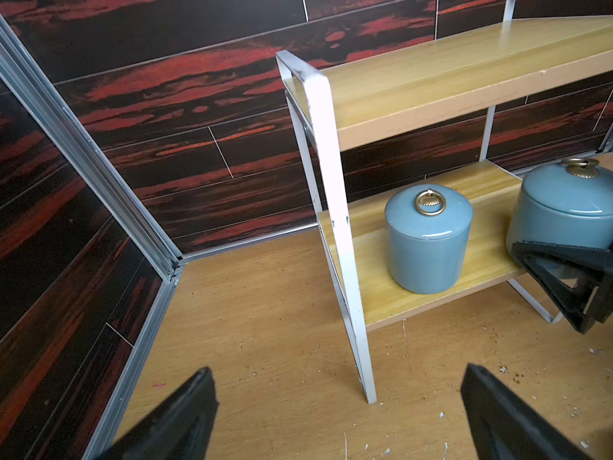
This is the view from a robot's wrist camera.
Estimate the distance from the fingertips to the blue canister at (427, 211). (in centimetres) Leave out the unit.

15.3

